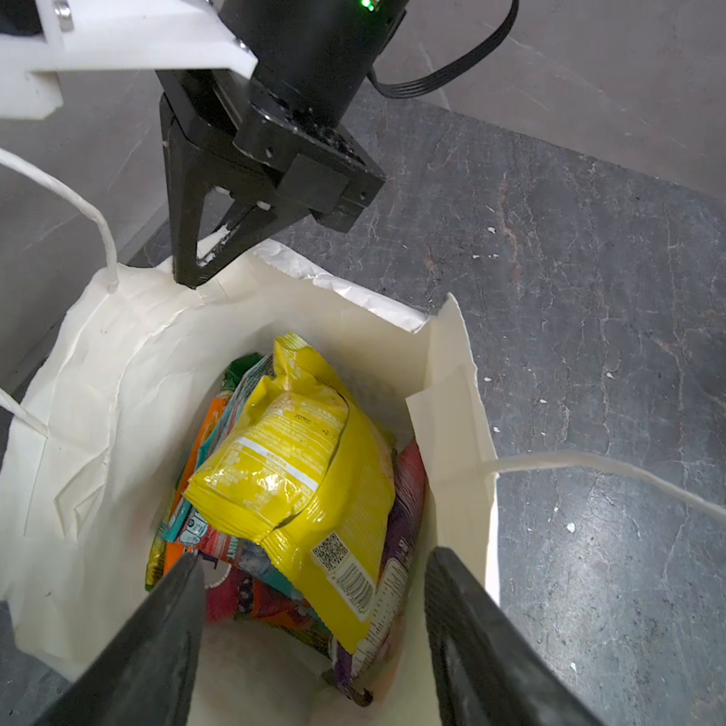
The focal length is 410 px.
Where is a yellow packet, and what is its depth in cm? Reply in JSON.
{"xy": [292, 487], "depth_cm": 21.5}
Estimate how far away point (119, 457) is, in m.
0.232
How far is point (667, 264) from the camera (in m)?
0.481
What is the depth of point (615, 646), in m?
0.327
